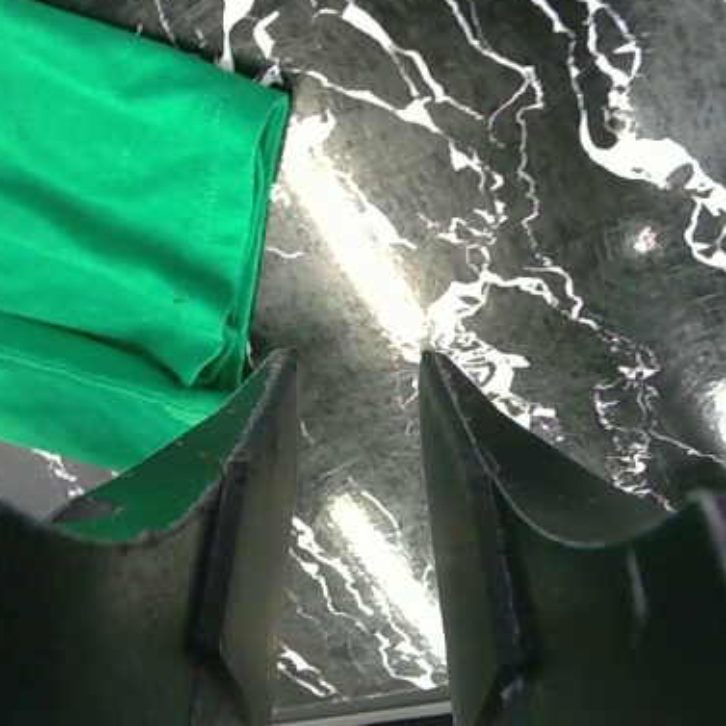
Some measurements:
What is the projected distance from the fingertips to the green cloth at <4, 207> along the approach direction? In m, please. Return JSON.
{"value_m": 0.111}
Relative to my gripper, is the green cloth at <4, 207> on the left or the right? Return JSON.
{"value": "left"}
